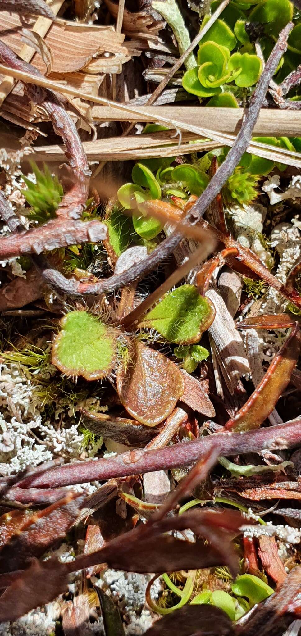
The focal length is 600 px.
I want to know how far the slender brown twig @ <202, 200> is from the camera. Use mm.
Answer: approx. 94 mm
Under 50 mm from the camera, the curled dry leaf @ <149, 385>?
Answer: no
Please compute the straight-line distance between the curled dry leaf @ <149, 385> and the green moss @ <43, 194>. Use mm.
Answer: approx. 36 mm
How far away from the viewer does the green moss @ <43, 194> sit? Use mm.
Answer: approx. 93 mm
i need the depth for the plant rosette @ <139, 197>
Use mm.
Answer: approx. 105 mm
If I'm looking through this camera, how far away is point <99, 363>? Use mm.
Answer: approx. 98 mm
